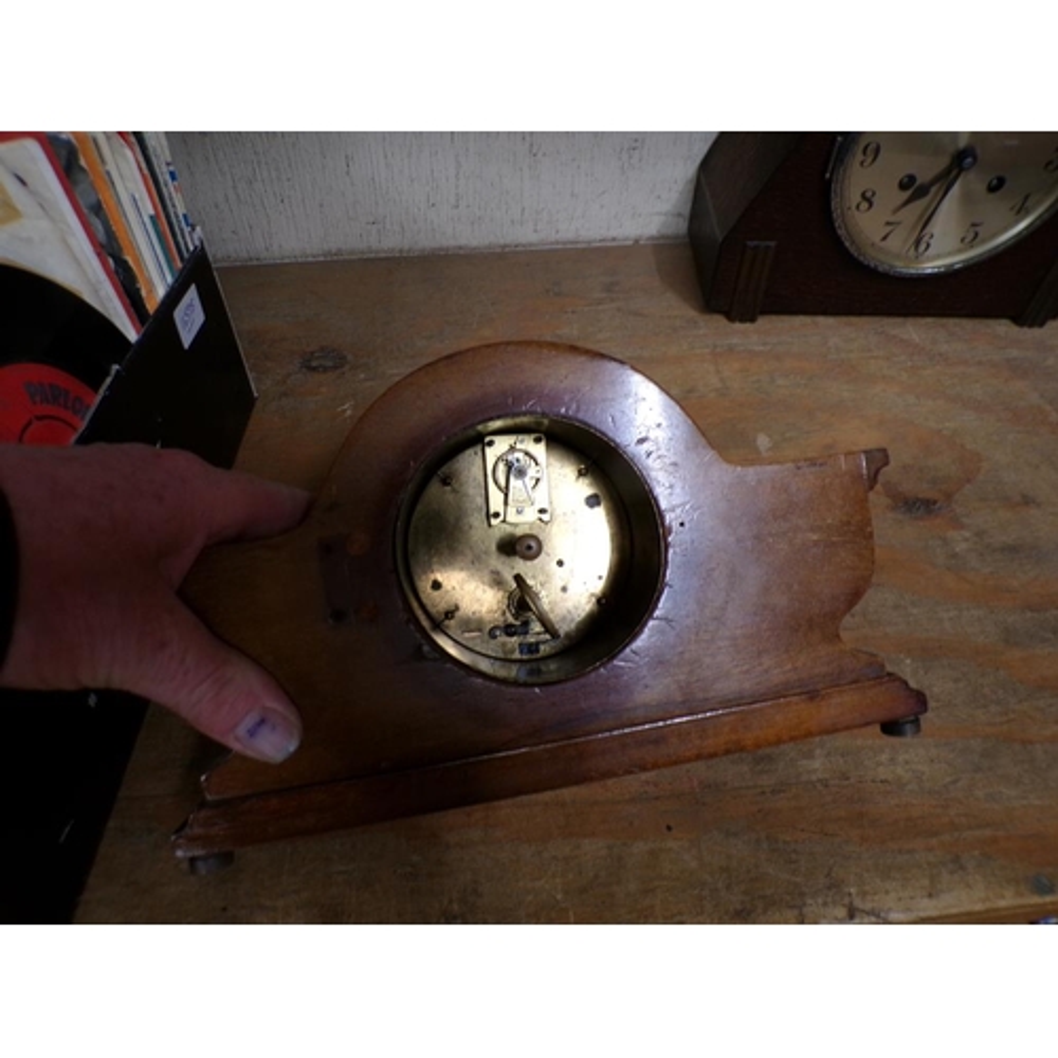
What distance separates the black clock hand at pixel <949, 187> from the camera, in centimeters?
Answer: approx. 55.0 cm
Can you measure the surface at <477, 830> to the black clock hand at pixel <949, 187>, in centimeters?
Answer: approx. 43.7 cm
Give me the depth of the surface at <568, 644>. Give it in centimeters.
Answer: approx. 43.6 cm
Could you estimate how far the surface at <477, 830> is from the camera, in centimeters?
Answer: approx. 44.6 cm
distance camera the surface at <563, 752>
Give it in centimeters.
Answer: approx. 39.6 cm
